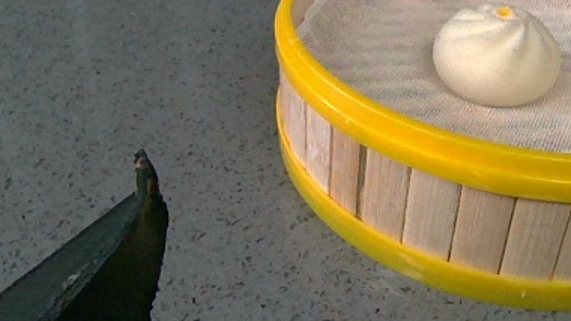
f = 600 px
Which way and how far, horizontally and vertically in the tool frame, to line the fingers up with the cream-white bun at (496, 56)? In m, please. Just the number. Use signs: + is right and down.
[0.051, 0.051]
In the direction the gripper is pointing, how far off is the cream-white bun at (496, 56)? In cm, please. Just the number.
15.0
